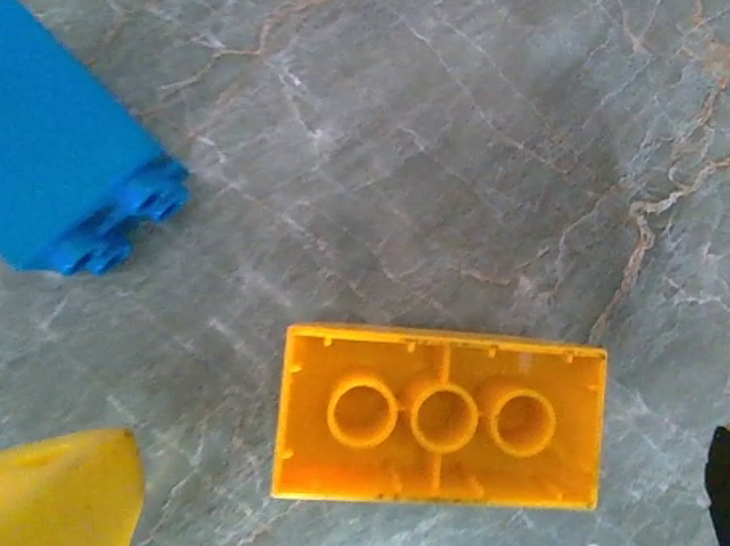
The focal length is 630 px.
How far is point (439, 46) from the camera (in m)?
0.149
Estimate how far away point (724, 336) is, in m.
0.153
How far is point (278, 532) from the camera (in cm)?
13.6
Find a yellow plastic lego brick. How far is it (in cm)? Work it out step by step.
Position in the image: (394, 416)
Endpoints: (280, 409), (600, 427)
Size in the image = sqrt((600 - 280)^2 + (427 - 409)^2) = 321 px
Real size: about 6.3 cm
Distance = focal length * real size / size in the image = 630 * 6.3 / 321 = 12.4 cm
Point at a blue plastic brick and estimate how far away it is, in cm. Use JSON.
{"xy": [34, 153], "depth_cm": 10.6}
